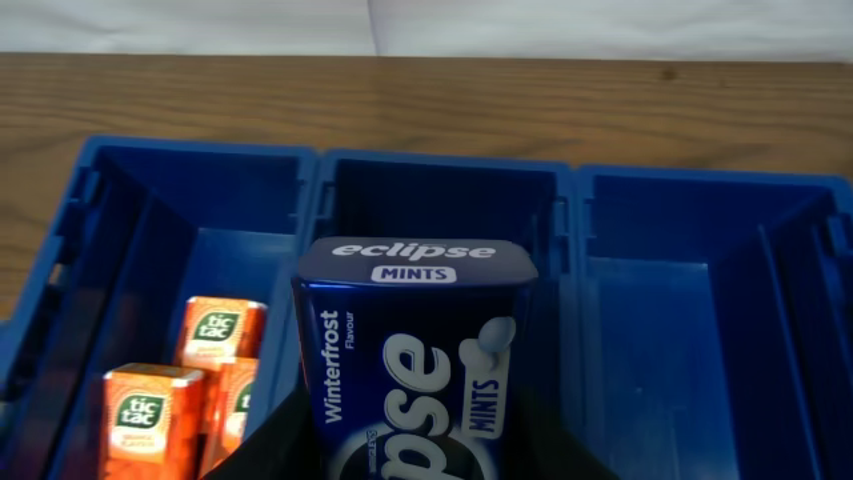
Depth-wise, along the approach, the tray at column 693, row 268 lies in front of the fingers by 12.4 cm.
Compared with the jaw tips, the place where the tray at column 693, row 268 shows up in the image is higher.
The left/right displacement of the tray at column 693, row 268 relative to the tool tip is 13.9 cm right.
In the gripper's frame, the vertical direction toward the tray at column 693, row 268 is down.
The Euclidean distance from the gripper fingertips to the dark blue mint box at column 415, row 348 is 3.6 cm.
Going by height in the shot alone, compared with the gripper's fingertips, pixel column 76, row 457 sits lower.
